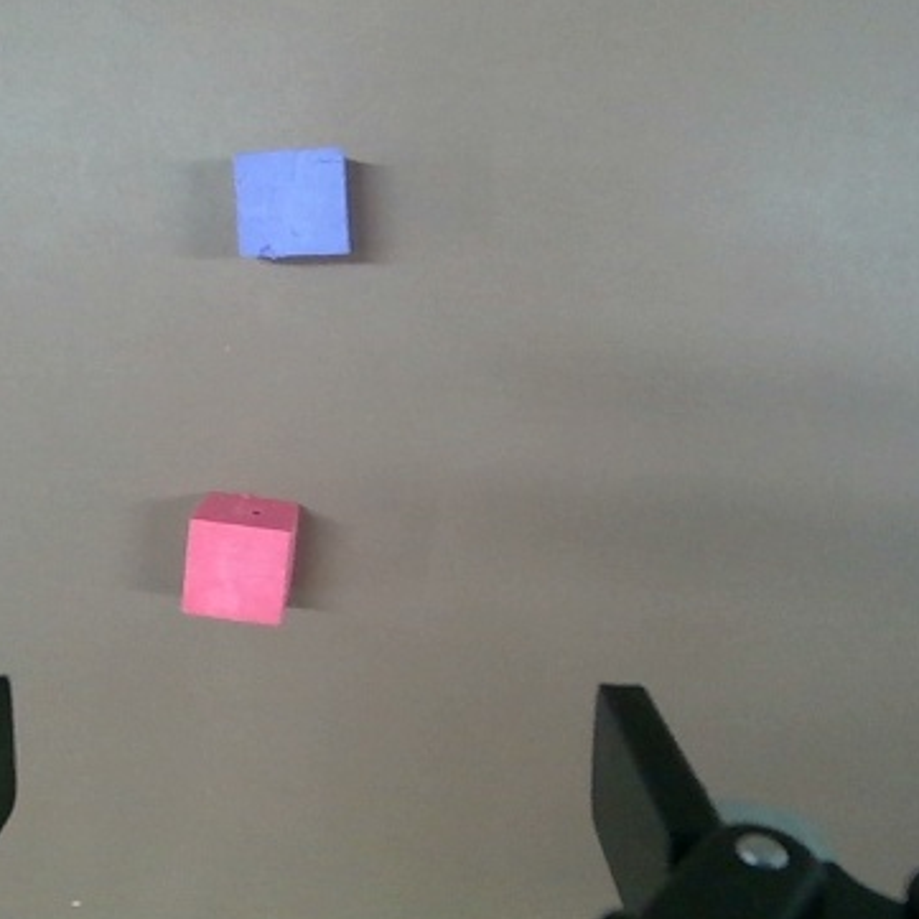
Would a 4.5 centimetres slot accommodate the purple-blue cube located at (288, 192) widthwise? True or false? False
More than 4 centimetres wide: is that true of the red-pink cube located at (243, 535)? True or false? True
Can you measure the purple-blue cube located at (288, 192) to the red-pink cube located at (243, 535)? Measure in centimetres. The red-pink cube located at (243, 535) lies at a distance from the purple-blue cube located at (288, 192) of about 20.1 centimetres.
